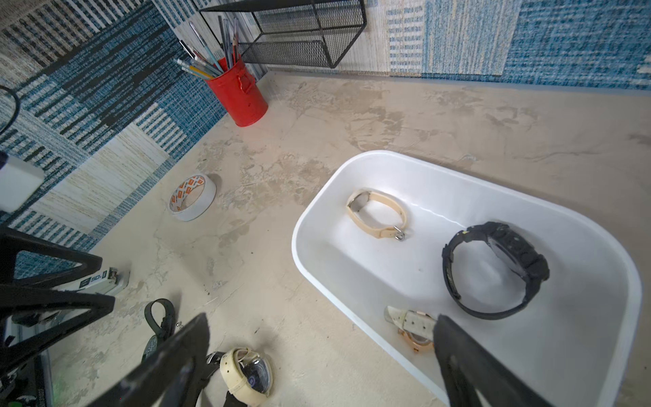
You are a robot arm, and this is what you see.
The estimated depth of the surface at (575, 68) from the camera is 32.3 cm.
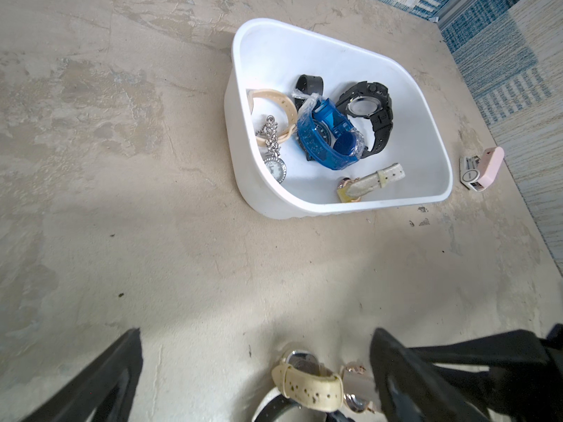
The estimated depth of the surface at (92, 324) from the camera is 13.7 cm.
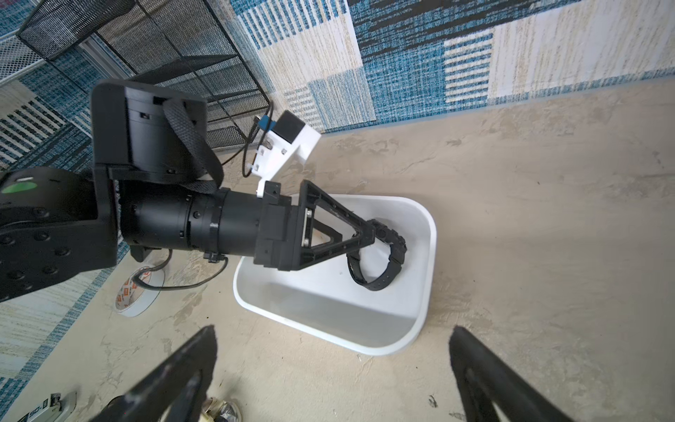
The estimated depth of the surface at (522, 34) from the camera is 36.1 cm.
